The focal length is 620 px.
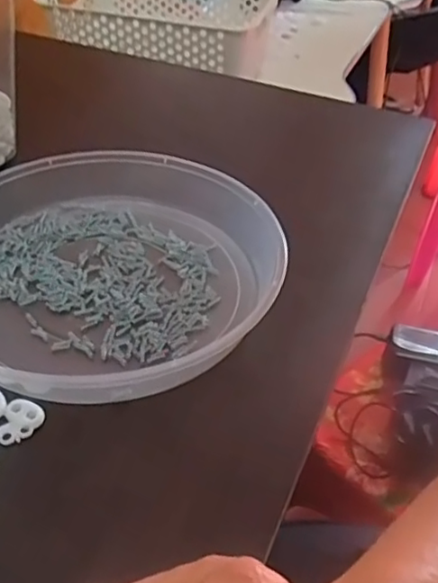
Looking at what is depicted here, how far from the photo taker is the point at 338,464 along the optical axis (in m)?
0.690

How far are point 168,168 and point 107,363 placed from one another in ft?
0.608

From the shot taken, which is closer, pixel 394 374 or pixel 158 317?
pixel 158 317

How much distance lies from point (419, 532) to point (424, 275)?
1.417 m

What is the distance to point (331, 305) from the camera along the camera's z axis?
0.412 meters

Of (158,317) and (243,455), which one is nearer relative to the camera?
(243,455)

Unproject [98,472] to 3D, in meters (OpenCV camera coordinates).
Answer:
(-0.063, 0.095, 0.319)

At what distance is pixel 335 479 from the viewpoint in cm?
68.1

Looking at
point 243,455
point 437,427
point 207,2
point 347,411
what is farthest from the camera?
point 207,2

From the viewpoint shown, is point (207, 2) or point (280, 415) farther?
point (207, 2)

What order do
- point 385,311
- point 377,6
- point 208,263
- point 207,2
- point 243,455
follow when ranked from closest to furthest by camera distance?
point 243,455, point 208,263, point 207,2, point 377,6, point 385,311

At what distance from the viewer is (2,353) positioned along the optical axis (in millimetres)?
375

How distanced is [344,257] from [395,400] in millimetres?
289

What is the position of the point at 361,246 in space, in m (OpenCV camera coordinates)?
(0.107, -0.034, 0.470)

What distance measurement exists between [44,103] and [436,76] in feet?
4.870

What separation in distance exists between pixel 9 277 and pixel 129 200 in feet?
0.401

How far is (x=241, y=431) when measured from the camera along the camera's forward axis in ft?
1.118

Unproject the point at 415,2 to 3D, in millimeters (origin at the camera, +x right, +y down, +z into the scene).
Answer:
(400, -589, 1298)

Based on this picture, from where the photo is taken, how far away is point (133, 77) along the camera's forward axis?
68.9 centimetres

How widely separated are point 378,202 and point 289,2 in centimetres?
84.9

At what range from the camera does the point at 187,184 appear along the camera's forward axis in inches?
19.21

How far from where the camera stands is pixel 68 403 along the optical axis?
0.345 meters

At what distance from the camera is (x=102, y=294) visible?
41.3 centimetres
